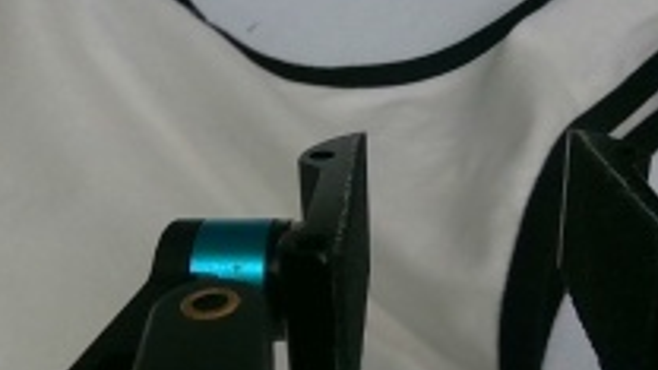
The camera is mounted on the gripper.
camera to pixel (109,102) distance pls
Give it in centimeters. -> 19.2cm
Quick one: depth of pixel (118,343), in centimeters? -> 7.7cm
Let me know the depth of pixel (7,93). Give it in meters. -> 0.191m
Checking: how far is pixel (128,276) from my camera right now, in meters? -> 0.166m
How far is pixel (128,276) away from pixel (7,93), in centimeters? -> 6.4cm
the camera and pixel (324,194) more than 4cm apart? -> yes
